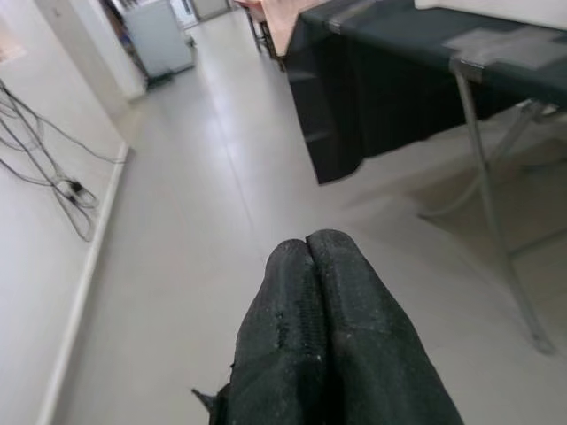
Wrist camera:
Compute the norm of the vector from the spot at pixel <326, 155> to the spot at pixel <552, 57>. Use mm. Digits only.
714
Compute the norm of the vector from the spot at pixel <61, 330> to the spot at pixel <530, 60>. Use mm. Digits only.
1267
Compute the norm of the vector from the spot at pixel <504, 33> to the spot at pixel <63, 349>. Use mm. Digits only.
1263
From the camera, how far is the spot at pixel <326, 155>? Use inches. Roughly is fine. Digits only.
41
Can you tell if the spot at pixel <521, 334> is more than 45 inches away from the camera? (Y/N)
N
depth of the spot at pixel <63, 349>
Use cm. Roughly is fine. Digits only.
104
